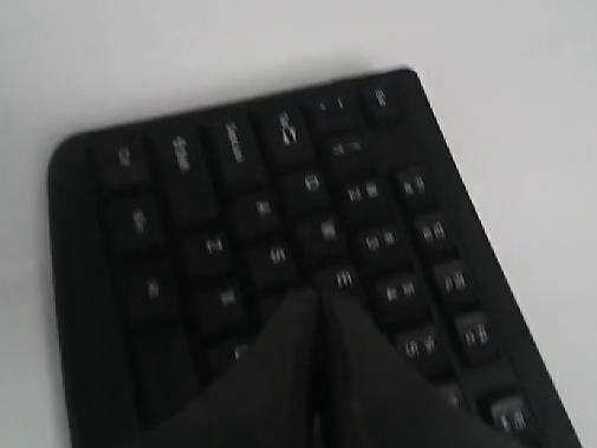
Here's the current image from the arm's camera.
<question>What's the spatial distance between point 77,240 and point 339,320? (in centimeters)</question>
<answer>12.3cm</answer>
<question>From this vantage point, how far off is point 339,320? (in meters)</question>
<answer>0.099m</answer>
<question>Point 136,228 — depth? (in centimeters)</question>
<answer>19.1cm</answer>
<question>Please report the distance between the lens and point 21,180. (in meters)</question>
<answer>0.213m</answer>
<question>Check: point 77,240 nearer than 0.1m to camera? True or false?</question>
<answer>false</answer>
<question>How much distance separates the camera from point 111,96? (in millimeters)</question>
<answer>230mm</answer>
